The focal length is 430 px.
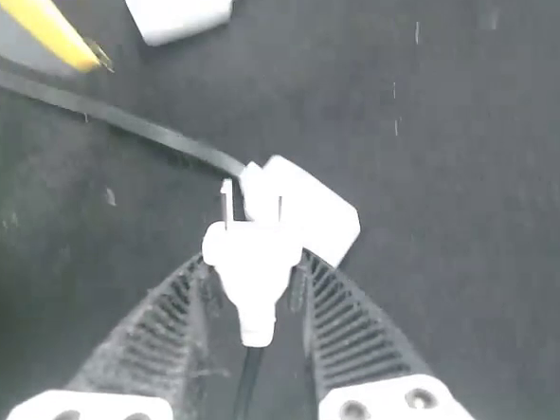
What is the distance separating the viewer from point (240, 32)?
0.23 meters

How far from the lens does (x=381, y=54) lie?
247 mm

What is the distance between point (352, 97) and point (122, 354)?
0.19 m

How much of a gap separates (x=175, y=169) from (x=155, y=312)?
0.12 m

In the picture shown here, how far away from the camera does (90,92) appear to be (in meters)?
0.21

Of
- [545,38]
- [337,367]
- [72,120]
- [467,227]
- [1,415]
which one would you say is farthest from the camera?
[545,38]

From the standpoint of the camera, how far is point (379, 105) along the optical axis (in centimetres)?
23.9

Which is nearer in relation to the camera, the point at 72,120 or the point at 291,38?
the point at 72,120

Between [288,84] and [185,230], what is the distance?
96 millimetres

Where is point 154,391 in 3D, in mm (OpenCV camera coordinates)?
(-23, 33, 79)

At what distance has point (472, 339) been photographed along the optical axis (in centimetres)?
21.9

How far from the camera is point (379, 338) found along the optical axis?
9.0 cm

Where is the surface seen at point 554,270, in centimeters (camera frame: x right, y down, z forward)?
(15.0, 3.3, 23.6)

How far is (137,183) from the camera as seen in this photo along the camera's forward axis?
0.678ft

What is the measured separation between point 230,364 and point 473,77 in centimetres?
21.0

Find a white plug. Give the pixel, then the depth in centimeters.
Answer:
(253, 278), 11.7 centimeters

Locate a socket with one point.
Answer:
(313, 216)

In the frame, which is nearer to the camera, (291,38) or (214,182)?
(214,182)

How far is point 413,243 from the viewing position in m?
0.23
